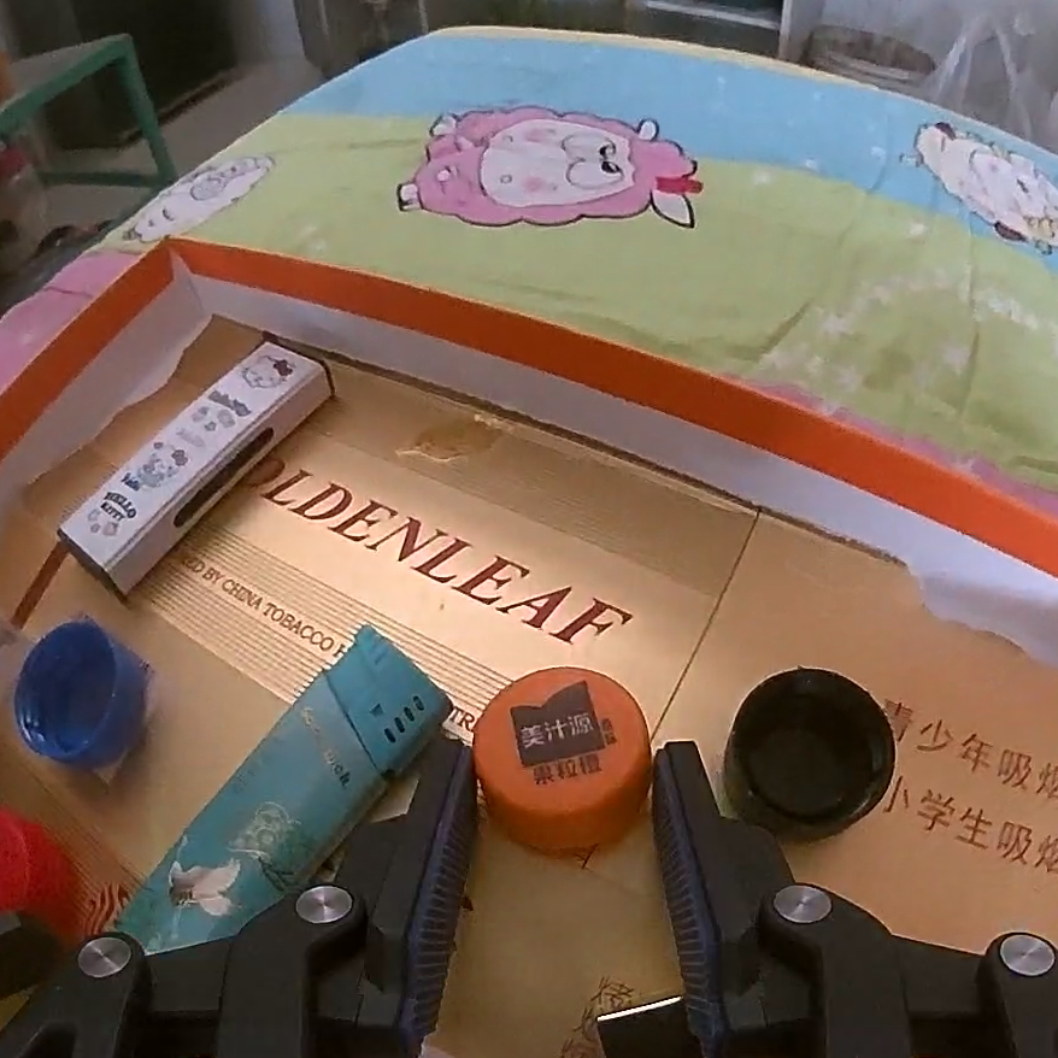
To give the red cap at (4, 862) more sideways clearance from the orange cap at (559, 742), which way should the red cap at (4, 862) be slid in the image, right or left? Left.
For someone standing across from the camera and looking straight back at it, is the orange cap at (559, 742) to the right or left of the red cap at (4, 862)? Left.
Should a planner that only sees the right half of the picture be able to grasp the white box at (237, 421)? No.
